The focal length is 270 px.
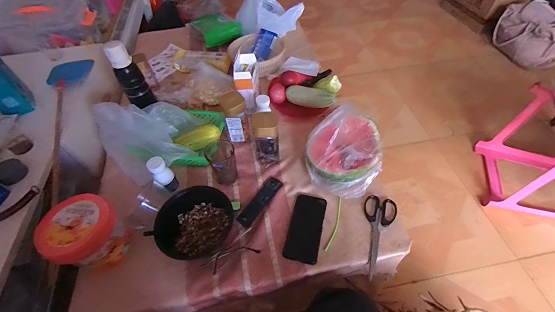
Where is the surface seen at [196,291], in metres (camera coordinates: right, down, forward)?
(-0.170, 0.284, 0.576)

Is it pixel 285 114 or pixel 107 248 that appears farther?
pixel 285 114

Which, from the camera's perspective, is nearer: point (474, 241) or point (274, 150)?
point (274, 150)

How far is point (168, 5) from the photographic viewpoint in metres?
1.806

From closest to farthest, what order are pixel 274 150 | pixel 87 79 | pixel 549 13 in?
1. pixel 274 150
2. pixel 87 79
3. pixel 549 13

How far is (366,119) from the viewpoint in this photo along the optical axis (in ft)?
2.217

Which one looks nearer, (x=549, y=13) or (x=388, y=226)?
(x=388, y=226)

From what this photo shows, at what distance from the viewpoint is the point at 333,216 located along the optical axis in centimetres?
66.2

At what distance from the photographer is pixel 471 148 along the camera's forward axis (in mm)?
1300

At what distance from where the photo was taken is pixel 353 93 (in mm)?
1404

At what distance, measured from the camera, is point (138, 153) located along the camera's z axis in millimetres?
737

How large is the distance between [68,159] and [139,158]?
0.166 metres

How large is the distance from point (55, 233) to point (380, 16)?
260.4 centimetres

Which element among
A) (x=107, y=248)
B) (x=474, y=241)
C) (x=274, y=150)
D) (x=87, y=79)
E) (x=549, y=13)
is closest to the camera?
(x=107, y=248)

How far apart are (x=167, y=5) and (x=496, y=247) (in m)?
2.168

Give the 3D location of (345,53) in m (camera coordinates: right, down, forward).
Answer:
(0.442, -0.667, 1.795)

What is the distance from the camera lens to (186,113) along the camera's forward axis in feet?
2.618

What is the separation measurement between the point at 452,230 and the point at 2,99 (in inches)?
58.94

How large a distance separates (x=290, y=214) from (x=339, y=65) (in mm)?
1311

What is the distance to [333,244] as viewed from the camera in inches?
24.49

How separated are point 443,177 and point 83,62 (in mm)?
1492

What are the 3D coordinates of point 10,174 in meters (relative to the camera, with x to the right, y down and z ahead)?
(-0.633, 0.045, 0.652)

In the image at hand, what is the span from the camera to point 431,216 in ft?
3.604
